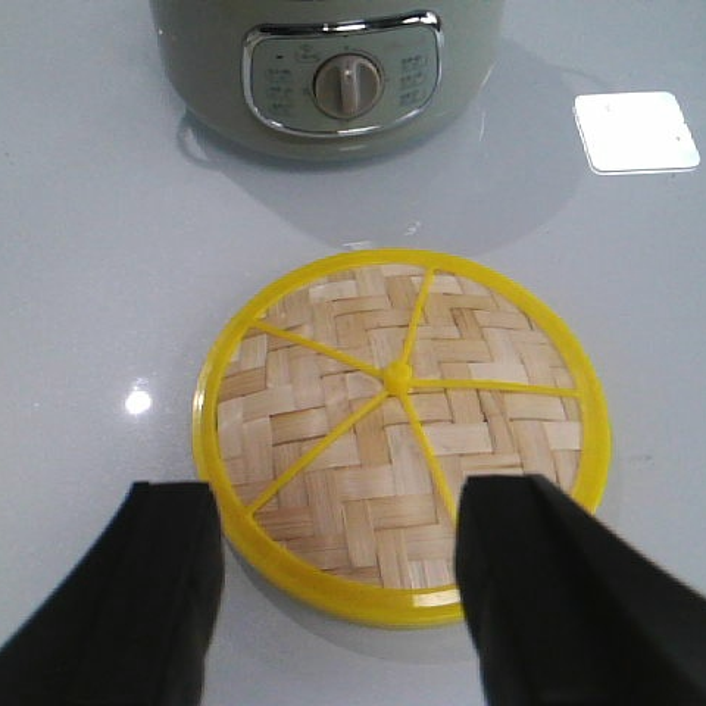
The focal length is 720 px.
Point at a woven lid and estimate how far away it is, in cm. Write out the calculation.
Pixel: (386, 375)
Opposite edges: (242, 551), (543, 306)
Size in pixels = sqrt((543 - 242)**2 + (551 - 306)**2) = 388 px
Actual size ~ 21.9 cm
Distance from the camera = focal length * actual size / size in pixels = 720 * 21.9 / 388 = 40.6 cm
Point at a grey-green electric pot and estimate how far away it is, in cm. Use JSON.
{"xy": [306, 80], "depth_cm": 43.3}
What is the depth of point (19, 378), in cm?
43.2
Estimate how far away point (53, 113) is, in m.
0.564
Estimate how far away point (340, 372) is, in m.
0.386
